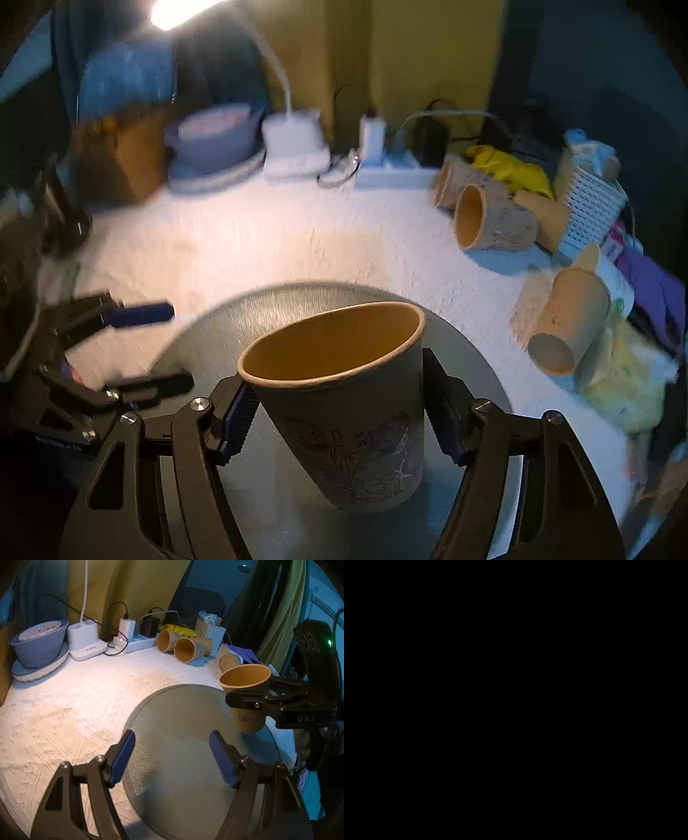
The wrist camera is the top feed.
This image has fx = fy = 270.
Work out how far the round grey mat at (206, 340) is from the camera's viewpoint.
A. 0.054 meters B. 0.027 meters C. 0.205 meters D. 0.105 meters
C
Work out how far the brown paper cup at (353, 413) is from the camera's viewpoint.
A. 0.337 meters B. 0.071 meters C. 0.201 meters D. 0.120 meters
B
Work out how far point (156, 145) is from the camera's viewpoint.
A. 0.203 meters B. 0.490 meters C. 0.130 meters D. 0.315 meters
D
